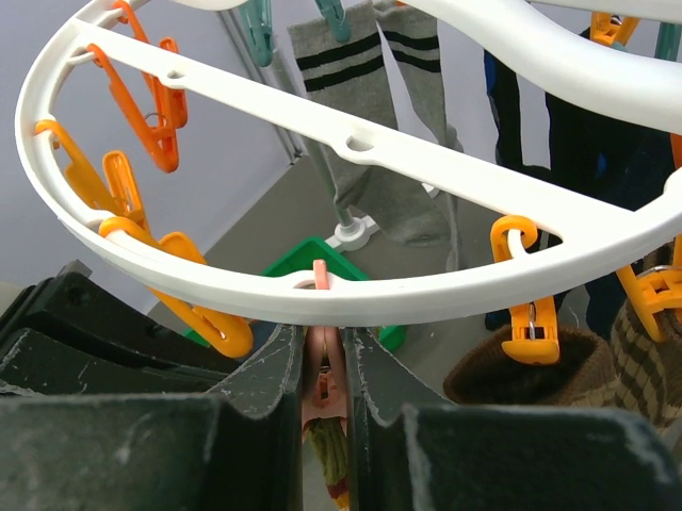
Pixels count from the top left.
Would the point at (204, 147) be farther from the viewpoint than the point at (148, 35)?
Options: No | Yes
Yes
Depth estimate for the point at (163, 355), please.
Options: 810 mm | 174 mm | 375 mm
174 mm
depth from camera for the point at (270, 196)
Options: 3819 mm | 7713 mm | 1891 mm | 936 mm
936 mm
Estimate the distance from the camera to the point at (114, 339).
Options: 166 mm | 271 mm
166 mm
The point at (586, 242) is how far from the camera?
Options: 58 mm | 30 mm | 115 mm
115 mm
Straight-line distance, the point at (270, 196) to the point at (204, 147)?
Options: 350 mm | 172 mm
172 mm
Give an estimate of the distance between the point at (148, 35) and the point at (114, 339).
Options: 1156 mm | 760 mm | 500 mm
760 mm
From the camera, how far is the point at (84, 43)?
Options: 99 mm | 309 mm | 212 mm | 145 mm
212 mm
